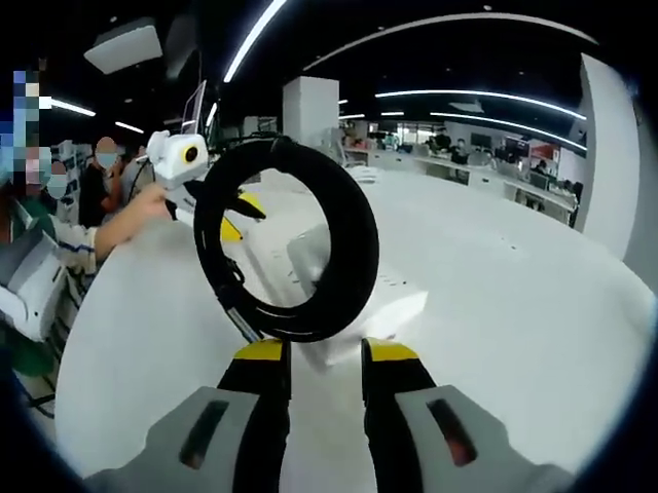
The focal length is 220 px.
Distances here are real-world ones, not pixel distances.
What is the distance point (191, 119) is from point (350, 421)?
0.971m

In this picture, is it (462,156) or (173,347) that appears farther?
(462,156)

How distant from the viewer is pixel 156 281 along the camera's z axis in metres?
0.194

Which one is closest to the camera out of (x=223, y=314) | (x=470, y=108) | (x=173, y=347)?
(x=173, y=347)

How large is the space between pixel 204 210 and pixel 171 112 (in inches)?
236.15

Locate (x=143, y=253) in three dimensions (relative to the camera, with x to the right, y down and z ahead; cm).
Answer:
(-29.5, 1.4, 25.4)

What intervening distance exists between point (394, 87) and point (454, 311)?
5465mm

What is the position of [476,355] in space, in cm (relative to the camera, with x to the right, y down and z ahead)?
(11.2, 8.3, 11.7)

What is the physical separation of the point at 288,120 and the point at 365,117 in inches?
73.47

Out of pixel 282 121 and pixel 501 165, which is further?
pixel 282 121

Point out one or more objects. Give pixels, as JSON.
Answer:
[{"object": "power strip", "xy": [382, 303]}, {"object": "cord coil", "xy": [350, 231]}]

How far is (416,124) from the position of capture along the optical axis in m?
4.229

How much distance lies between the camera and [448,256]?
24.8 centimetres

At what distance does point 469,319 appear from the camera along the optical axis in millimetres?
151

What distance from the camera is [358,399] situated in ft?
0.338

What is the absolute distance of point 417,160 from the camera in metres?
2.218

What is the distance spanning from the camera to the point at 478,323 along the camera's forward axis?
146mm

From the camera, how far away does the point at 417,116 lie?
4.225 meters
